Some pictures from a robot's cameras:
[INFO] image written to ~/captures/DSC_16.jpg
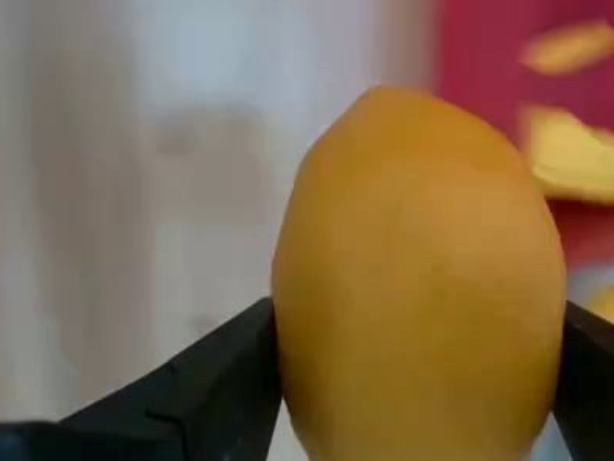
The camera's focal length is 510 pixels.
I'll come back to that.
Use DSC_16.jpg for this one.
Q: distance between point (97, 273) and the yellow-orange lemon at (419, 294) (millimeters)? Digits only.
147
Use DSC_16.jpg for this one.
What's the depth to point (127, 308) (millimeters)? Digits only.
198
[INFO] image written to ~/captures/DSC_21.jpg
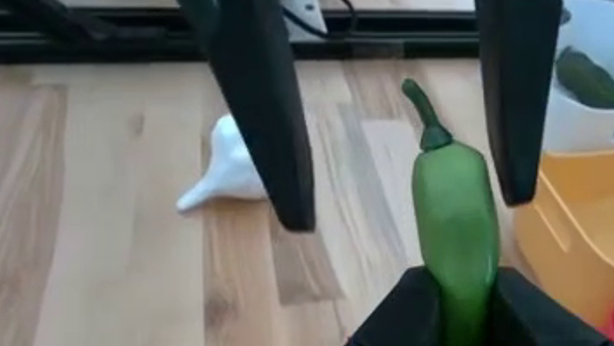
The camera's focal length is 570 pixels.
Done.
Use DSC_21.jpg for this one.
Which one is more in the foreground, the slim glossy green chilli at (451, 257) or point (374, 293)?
slim glossy green chilli at (451, 257)
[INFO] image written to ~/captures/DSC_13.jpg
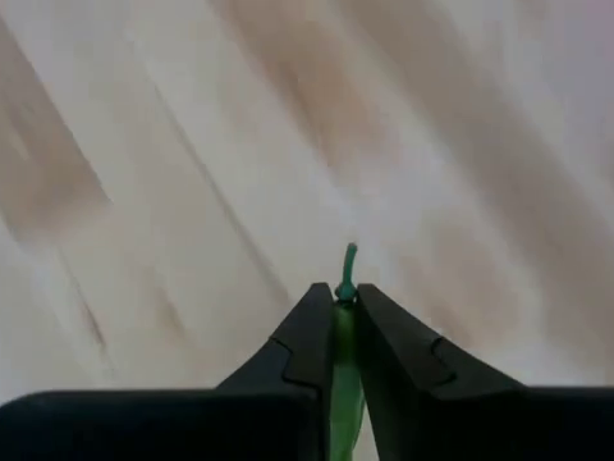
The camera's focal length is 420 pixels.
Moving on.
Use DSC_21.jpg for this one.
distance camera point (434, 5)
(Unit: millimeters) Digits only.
665
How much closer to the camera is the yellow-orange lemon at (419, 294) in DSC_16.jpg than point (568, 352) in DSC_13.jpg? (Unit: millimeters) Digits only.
86
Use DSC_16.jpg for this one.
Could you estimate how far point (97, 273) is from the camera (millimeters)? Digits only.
192
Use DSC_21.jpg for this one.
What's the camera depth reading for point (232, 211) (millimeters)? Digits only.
409
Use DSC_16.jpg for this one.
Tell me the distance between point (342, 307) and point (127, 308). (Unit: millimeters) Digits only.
140
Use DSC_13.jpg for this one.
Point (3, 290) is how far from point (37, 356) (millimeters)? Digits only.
34
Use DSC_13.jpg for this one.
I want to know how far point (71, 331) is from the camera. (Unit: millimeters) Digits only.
176
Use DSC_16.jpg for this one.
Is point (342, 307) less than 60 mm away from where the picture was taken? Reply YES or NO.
NO
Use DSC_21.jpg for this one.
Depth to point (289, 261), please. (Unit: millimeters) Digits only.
373
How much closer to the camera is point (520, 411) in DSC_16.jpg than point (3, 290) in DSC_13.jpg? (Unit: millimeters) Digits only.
99
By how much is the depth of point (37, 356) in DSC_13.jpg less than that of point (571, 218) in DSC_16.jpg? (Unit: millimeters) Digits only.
53
